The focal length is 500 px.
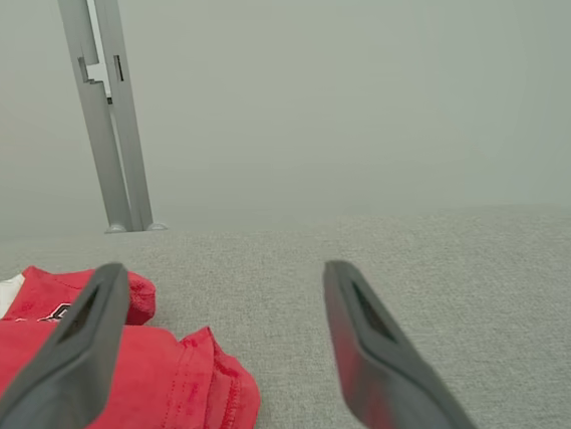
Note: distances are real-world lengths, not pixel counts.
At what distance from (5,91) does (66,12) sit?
15.2 centimetres

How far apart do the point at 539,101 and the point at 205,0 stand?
500 millimetres

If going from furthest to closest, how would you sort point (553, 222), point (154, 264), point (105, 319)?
1. point (553, 222)
2. point (154, 264)
3. point (105, 319)

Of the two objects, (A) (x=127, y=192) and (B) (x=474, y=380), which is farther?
(A) (x=127, y=192)

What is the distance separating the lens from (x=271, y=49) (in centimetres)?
70.1

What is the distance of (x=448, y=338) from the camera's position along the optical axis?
32.1 centimetres

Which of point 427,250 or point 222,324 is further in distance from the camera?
point 427,250

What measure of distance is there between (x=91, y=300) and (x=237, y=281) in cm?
28.6

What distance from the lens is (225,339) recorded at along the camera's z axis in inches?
12.30

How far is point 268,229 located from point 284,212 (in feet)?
1.062

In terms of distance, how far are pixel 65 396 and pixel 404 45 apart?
2.385 ft

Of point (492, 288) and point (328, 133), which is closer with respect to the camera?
point (492, 288)

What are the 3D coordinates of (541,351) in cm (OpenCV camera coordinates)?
(15.0, 8.2, 31.4)

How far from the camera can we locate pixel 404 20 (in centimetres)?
70.9

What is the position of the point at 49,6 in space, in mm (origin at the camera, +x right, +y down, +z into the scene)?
(-325, -289, 653)

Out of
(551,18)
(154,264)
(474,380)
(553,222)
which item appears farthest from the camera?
(551,18)

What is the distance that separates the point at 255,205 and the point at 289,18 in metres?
0.278

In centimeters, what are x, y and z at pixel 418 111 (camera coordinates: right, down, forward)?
(19.1, -14.9, 76.3)

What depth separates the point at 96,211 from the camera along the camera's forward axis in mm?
783

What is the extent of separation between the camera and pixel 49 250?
0.441m

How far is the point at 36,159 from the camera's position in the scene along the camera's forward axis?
0.736m

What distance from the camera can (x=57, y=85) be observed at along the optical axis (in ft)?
2.286

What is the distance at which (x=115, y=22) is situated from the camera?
66.6 centimetres
